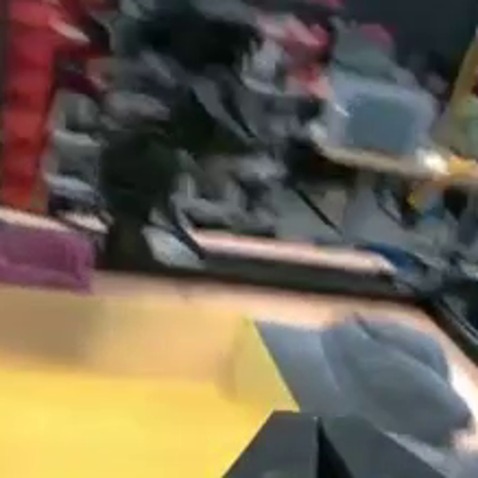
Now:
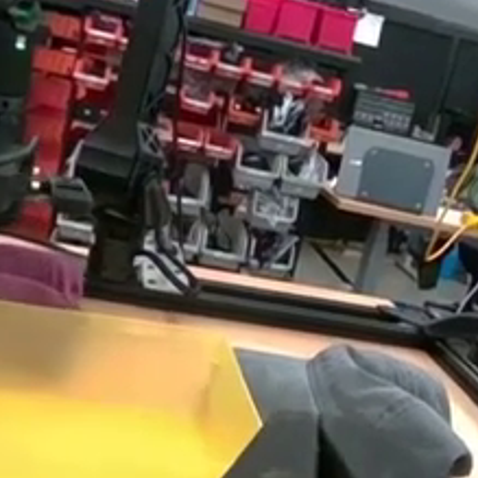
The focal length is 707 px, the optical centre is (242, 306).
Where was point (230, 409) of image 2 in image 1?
[254, 376]
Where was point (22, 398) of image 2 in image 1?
[63, 378]
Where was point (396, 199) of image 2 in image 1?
[380, 146]
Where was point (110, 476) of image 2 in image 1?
[165, 455]
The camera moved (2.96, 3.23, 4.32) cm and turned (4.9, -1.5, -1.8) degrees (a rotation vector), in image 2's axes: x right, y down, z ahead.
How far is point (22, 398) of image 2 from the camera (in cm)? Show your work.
In image 1: (63, 378)
Lens distortion: small
With the camera's turn undone = (63, 378) rotated by (-4.9, 1.5, 1.8) degrees = (77, 434)
Parallax in x = 77 - 22 = 55 px
Pixels from centre = 77 - 242 = -165 px
Depth = (focal length · move right - pixels from centre · move ahead) / parallax = (707 · 2.96 - (-165) · 4.32) / 55 = (2092.72 - (-712.8)) / 55 = 2805.52 / 55 = 51.0 cm
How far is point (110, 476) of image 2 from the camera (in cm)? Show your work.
In image 1: (165, 455)
Lens distortion: small
With the camera's turn undone = (165, 455) rotated by (-4.9, 1.5, 1.8) degrees = (177, 517)
Parallax in x = 177 - 110 = 67 px
Pixels from centre = 177 - 242 = -65 px
Depth = (focal length · move right - pixels from centre · move ahead) / parallax = (707 · 2.96 - (-65) · 4.32) / 67 = (2092.72 - (-280.8)) / 67 = 2373.52 / 67 = 35.4 cm
